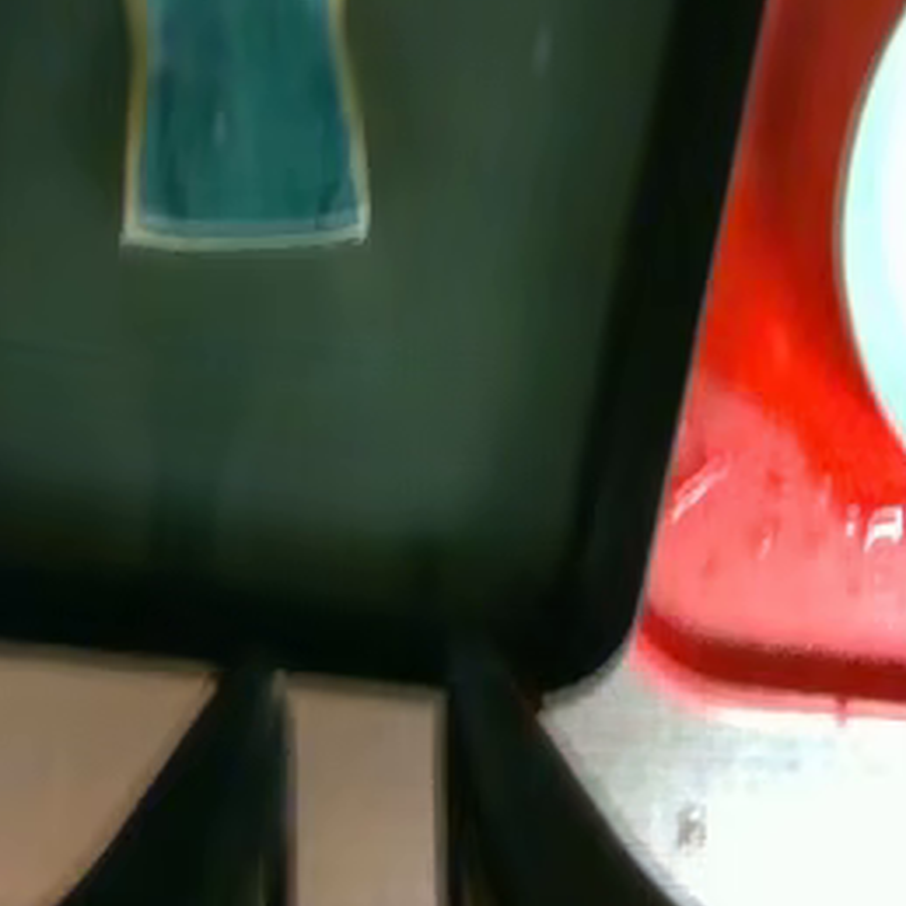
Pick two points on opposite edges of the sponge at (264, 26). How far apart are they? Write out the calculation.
Physical size ≈ 4.6 cm
Edges: (131, 26), (341, 26)
Apparent size = 341 - 131 = 210 px
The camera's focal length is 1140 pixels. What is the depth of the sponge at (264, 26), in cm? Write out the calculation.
Distance from the camera = focal length × physical size / apparent size = 1140 × 4.6 / 210 = 25.0 cm
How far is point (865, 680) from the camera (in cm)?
31.3
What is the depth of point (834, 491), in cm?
30.6
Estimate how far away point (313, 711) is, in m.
0.296
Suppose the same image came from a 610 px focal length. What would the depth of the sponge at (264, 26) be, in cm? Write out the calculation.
Distance from the camera = focal length × physical size / apparent size = 610 × 4.6 / 210 = 13.4 cm
